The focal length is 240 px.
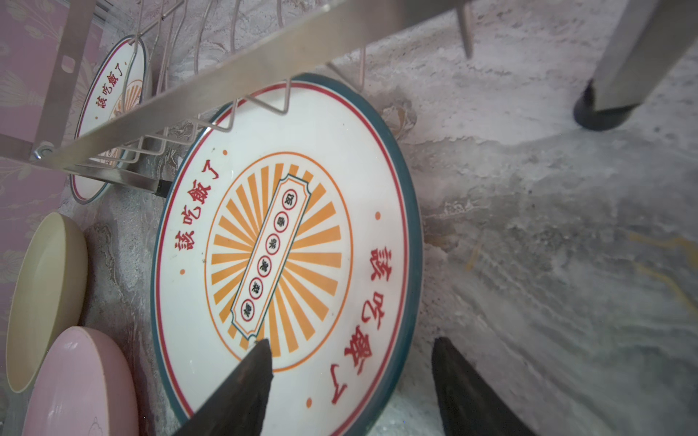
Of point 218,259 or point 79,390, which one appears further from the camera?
point 79,390

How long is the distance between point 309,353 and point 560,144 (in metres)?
0.14

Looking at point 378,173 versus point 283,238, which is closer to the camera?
point 378,173

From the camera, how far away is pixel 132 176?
215 millimetres

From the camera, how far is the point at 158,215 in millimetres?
244

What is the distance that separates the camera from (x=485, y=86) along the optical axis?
113 mm

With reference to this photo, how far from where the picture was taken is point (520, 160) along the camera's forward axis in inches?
4.02

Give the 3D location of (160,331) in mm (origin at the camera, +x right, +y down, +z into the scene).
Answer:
(-133, 77, 171)

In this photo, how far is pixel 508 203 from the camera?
10.2 centimetres

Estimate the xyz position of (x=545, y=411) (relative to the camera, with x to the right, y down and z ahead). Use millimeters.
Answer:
(70, 65, 86)

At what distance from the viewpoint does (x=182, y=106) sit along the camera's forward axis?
0.271 feet

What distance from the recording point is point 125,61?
1.062 feet

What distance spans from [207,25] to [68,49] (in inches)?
4.79

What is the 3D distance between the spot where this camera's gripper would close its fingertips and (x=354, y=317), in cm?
2.3

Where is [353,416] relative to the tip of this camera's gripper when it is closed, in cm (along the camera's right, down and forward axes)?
(0.1, 2.5, 0.2)

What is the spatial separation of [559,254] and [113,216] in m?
0.42

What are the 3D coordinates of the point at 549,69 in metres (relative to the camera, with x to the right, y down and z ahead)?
(0.084, -0.056, 0.102)

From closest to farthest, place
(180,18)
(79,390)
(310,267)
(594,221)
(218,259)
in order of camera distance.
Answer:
(594,221) → (310,267) → (218,259) → (79,390) → (180,18)

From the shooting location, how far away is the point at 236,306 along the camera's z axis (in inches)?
6.40

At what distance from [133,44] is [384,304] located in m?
0.41

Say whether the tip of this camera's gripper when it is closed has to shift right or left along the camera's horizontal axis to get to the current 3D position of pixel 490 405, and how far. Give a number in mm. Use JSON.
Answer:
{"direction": "right", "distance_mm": 37}

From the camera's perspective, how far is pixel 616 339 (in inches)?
3.19

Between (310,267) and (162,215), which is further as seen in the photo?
(162,215)

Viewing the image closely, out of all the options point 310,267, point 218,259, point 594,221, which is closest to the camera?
point 594,221

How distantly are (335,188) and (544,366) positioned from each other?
0.11 metres

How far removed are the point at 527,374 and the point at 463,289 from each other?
0.03 m

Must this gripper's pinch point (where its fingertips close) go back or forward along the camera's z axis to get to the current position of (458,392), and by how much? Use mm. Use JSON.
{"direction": "back", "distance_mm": 18}
